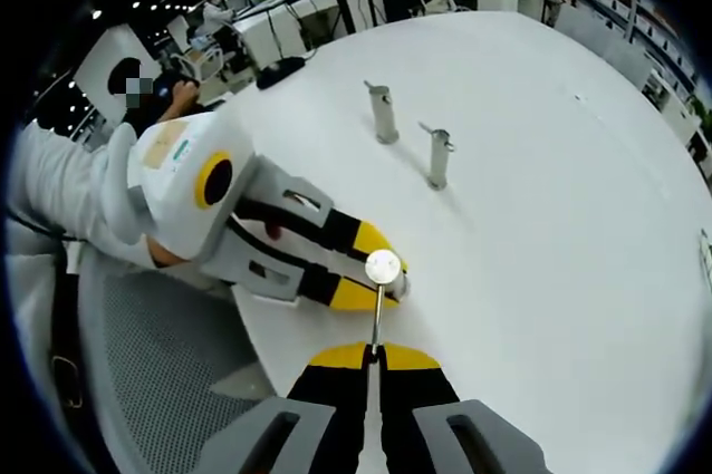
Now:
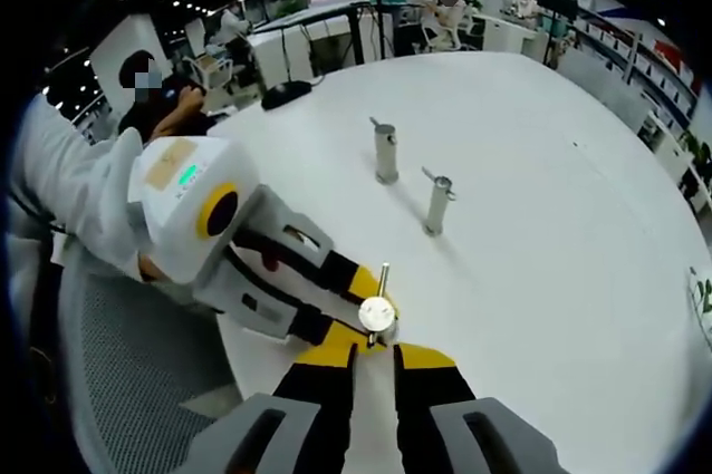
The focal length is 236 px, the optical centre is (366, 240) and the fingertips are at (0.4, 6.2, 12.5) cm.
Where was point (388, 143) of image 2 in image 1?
[384, 103]
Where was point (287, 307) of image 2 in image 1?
[294, 268]
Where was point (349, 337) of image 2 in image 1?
[358, 294]
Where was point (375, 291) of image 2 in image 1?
[380, 245]
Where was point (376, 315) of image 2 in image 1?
[383, 268]
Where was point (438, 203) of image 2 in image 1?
[438, 157]
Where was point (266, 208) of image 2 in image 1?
[263, 176]
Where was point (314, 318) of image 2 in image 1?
[321, 278]
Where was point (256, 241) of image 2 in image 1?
[257, 210]
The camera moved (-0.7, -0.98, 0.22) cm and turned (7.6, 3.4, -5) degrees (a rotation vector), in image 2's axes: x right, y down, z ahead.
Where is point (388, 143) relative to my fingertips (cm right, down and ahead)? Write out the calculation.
In image 1: (384, 103)
Lens distortion: too large to triangulate
Estimated depth ≈ 20.5 cm
Right of the camera ≈ 2.1 cm
Down from the camera ≈ -9.0 cm
Offset = (right, down, depth) − fingertips = (2.1, -9.0, 20.5) − (0.4, 6.2, 12.5) = (1.7, -15.2, 8.0) cm
Between the fingers? no
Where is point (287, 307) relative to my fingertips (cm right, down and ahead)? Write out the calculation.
In image 1: (294, 268)
Lens distortion: too large to triangulate
Estimated depth ≈ 13.1 cm
Right of the camera ≈ -4.7 cm
Down from the camera ≈ 4.0 cm
Offset = (right, down, depth) − fingertips = (-4.7, 4.0, 13.1) − (0.4, 6.2, 12.5) = (-5.1, -2.2, 0.6) cm
Between the fingers? no
